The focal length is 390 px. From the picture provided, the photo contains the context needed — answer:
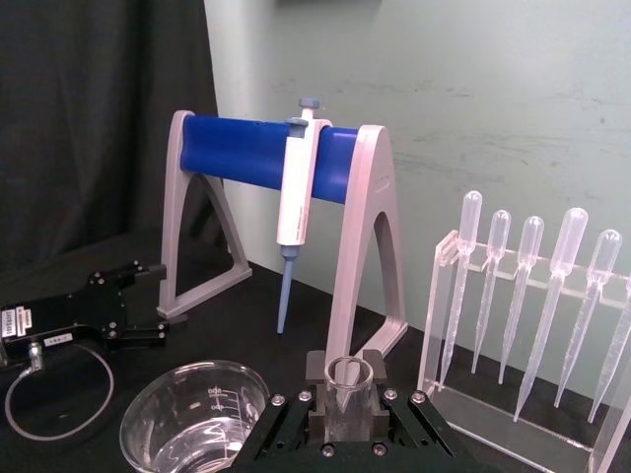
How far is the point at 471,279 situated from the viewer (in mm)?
786

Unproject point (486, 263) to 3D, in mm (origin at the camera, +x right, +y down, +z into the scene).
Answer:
(136, 21, 307)

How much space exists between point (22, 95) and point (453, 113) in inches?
29.69

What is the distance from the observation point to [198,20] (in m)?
0.813

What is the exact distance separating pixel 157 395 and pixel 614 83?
0.672m

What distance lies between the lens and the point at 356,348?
1.642 ft

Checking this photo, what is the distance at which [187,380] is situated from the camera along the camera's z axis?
0.289 metres

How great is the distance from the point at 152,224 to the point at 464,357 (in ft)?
2.340

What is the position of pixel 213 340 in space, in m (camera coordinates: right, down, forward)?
(-0.133, 0.136, 0.511)

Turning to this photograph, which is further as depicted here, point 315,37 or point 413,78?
point 315,37

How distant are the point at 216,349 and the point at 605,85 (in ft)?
2.112

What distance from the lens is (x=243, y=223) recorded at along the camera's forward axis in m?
1.199

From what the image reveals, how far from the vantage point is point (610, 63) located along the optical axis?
1.732ft

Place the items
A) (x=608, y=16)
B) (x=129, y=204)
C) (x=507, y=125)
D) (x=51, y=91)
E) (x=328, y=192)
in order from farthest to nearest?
(x=129, y=204) > (x=51, y=91) > (x=507, y=125) > (x=608, y=16) > (x=328, y=192)

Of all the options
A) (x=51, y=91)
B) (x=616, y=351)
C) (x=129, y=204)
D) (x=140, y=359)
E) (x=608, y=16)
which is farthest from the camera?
(x=129, y=204)

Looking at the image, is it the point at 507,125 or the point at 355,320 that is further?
the point at 507,125

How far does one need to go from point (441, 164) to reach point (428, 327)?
18.28 inches

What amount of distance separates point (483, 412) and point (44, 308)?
1.424 feet

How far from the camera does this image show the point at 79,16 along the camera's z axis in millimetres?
679

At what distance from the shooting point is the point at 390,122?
0.767 meters

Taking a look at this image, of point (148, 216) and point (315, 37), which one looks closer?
point (315, 37)

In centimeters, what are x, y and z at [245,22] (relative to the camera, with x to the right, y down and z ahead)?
(-16.0, -50.1, 89.7)

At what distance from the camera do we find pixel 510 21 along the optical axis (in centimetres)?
58.2
